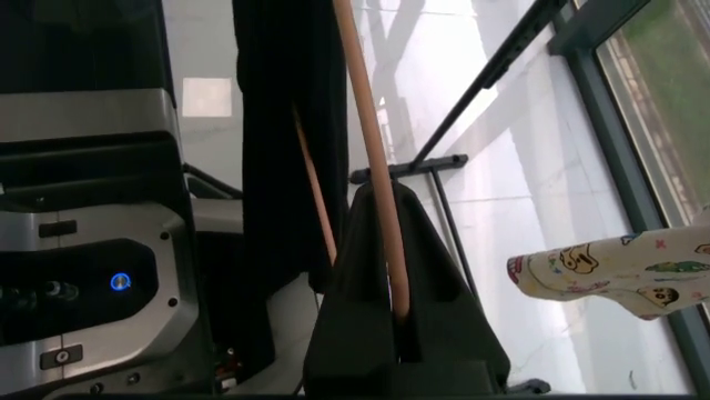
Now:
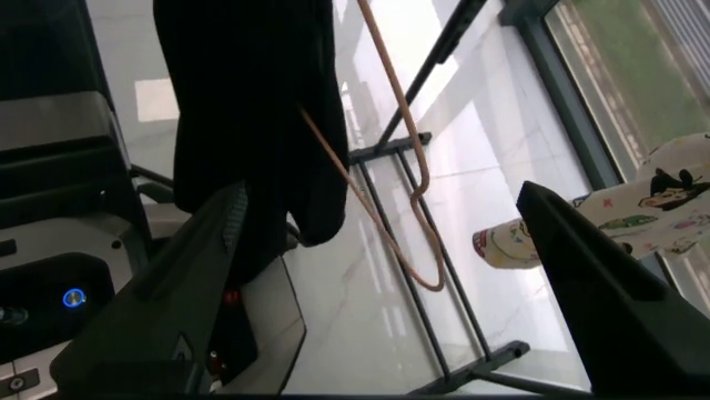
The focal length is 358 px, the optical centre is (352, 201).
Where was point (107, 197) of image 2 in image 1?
[160, 189]
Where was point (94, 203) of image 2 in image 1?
[148, 194]
